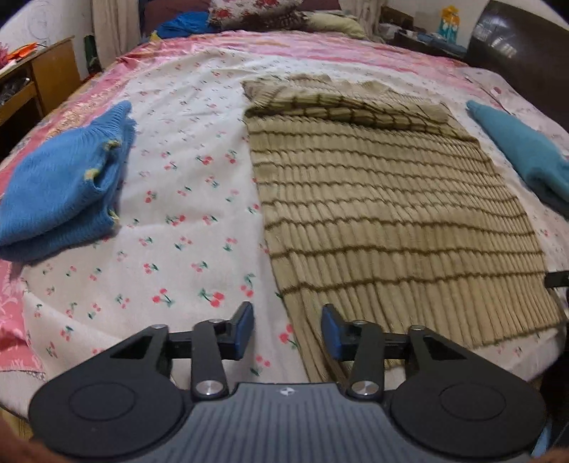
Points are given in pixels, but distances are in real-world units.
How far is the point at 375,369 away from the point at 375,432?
25 mm

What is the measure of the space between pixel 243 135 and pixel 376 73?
48.5cm

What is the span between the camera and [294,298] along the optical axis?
0.593 feet

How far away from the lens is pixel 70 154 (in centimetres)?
19.6

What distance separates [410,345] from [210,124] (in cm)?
31.9

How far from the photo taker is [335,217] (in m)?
0.216

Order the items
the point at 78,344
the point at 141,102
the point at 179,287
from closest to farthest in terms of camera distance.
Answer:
the point at 78,344 < the point at 179,287 < the point at 141,102

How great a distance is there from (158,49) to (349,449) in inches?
50.33

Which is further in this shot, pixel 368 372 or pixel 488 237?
pixel 488 237

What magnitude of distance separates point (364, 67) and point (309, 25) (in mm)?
1179

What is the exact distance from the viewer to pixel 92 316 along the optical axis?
0.156m

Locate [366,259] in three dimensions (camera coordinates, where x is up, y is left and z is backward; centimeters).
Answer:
(-0.9, -6.0, -19.6)

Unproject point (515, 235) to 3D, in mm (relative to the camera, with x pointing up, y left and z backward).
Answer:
(15, -279, -234)

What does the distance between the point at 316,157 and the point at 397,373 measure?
220 millimetres

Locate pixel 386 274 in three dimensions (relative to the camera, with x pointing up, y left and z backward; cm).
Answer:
(-2.0, -7.5, -19.0)

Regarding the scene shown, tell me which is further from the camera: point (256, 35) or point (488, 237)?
point (256, 35)

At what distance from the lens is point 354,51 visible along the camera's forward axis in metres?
0.709

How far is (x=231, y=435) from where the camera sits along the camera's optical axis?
0.044m

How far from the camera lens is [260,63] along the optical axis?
19.78 inches

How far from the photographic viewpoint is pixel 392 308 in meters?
0.177

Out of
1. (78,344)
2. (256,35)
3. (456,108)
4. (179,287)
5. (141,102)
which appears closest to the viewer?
(78,344)

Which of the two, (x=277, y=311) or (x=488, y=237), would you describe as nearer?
(x=277, y=311)

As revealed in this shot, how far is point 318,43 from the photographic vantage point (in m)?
0.750
